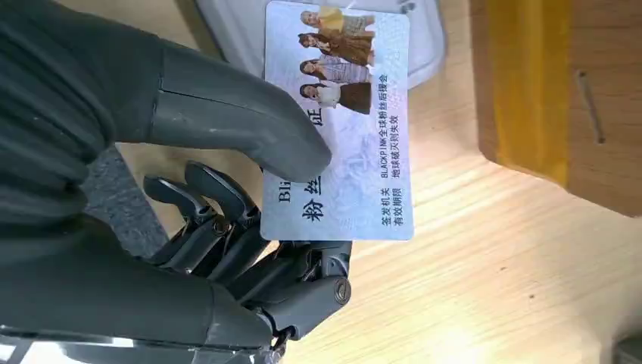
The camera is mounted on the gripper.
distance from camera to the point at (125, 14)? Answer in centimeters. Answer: I'd estimate 17.8 cm.
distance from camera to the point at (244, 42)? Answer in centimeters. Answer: I'd estimate 17.9 cm.
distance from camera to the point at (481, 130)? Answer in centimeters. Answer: I'd estimate 21.1 cm.
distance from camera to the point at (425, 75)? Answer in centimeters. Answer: I'd estimate 19.4 cm.
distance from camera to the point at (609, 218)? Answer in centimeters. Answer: I'd estimate 25.0 cm.
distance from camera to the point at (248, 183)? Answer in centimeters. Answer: I'd estimate 21.1 cm.
